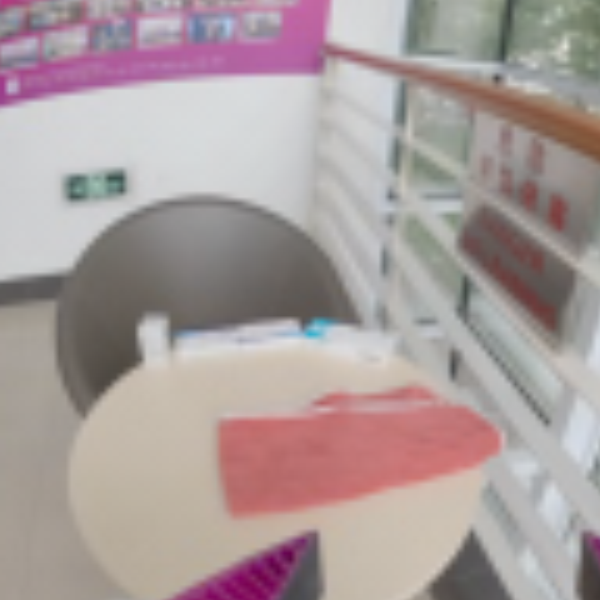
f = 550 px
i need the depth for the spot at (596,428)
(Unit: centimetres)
Approximately 195.2 cm.
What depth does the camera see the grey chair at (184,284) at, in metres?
Approximately 1.536 m.
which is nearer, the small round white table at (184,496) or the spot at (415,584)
The spot at (415,584).
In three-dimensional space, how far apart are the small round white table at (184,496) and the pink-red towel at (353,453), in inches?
Approximately 9.1 in.
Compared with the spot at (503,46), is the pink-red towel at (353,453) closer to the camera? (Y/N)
Y.
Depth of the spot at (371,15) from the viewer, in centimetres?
Approximately 235.3 cm.
